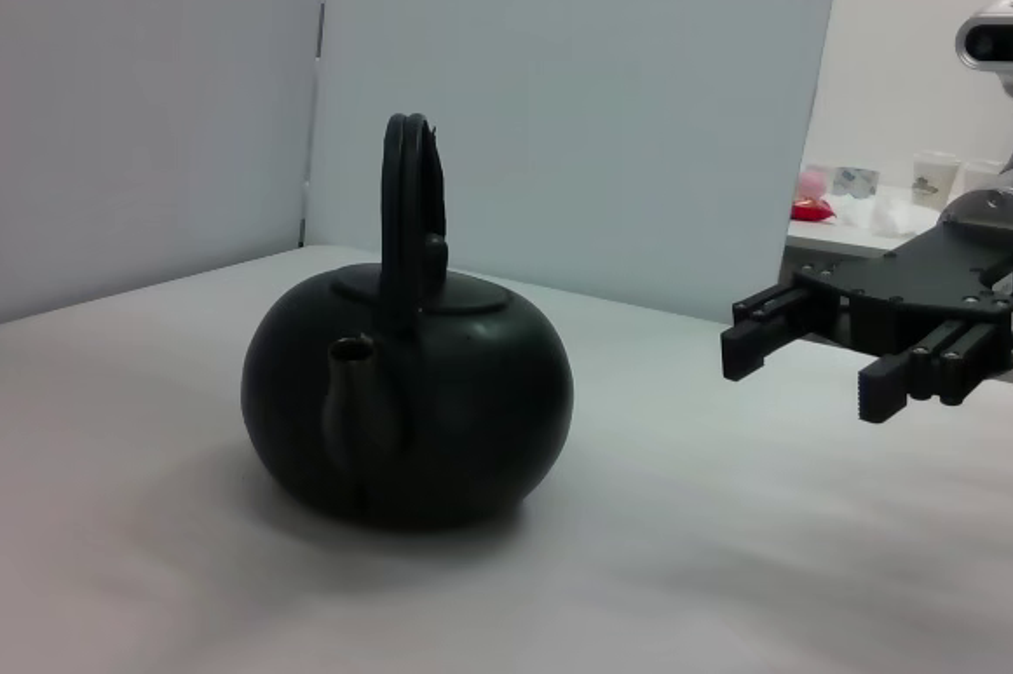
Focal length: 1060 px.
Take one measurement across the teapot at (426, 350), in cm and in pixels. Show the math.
Actual size: about 11.7 cm
Opposite edges: (312, 277), (565, 439)
Size in pixels = sqrt((565 - 312)^2 + (439 - 277)^2) = 300 px
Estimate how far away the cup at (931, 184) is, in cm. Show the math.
Actual size: about 10.1 cm
Opposite edges: (925, 207), (940, 151)
Size in pixels = sqrt((940 - 925)^2 + (207 - 151)^2) = 58 px
Distance = focal length * actual size / size in pixels = 1060 * 10.1 / 58 = 184.6 cm
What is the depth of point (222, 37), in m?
0.743
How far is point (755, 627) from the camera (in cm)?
36.5
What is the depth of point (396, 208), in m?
0.380
